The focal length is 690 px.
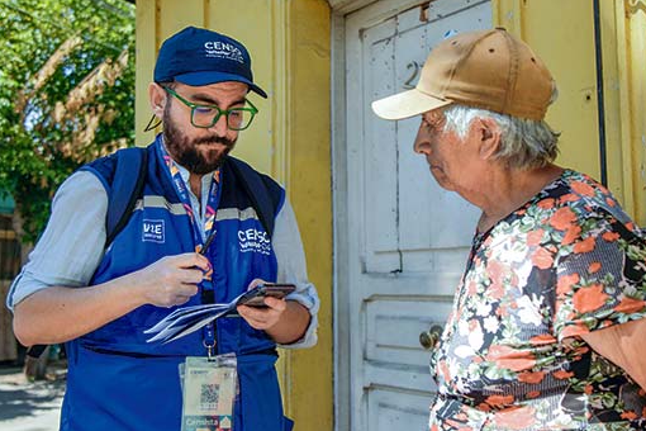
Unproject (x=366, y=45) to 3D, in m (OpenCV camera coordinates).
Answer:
(0.22, -0.87, 3.52)

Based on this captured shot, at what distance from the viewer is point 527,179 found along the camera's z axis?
1.50 meters

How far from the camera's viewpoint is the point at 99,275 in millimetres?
1763

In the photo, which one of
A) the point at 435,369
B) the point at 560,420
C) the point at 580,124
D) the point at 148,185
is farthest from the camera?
the point at 580,124

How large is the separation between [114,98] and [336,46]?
23.9ft

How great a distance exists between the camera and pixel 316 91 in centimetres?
357

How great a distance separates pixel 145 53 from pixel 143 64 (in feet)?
0.23

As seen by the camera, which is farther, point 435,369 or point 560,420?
point 435,369

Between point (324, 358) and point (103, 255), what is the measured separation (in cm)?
189

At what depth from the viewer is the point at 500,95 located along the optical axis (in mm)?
1468

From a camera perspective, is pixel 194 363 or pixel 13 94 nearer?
pixel 194 363

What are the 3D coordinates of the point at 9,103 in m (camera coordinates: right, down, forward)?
(-4.50, -1.61, 9.97)

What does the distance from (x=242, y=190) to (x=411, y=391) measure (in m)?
1.52

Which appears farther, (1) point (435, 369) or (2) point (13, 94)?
(2) point (13, 94)

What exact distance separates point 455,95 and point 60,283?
1.06 meters

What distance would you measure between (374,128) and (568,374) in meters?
2.25

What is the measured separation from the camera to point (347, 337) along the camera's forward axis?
3505mm

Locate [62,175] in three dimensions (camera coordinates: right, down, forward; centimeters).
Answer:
(-390, -60, 1038)

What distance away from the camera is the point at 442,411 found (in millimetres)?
1516

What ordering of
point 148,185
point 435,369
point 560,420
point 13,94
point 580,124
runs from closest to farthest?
point 560,420 < point 435,369 < point 148,185 < point 580,124 < point 13,94

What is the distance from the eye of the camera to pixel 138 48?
467cm

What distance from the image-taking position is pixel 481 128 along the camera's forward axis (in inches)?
59.5

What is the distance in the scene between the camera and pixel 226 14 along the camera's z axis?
4043 mm
